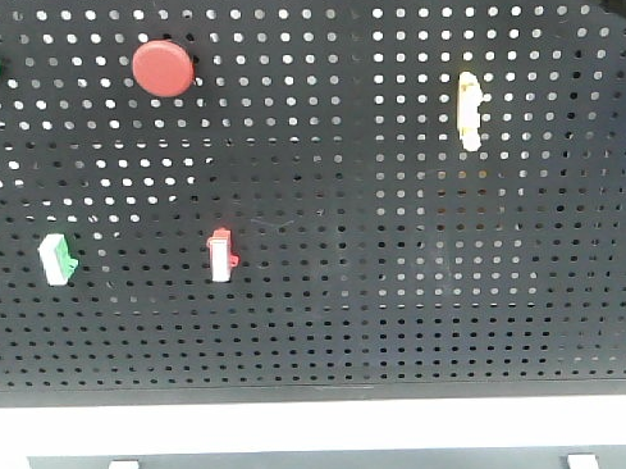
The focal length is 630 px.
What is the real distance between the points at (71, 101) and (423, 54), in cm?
25.3
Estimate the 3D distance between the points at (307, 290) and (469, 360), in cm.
16.1
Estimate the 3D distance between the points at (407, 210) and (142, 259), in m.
0.219
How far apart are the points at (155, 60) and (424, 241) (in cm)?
24.1
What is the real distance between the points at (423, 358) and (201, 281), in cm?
20.5
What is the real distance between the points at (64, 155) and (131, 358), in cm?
20.2
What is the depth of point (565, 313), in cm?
54.6
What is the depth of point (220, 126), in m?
0.457
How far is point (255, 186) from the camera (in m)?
0.482
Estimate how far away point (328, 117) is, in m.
0.462
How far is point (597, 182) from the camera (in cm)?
49.3
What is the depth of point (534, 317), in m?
0.547
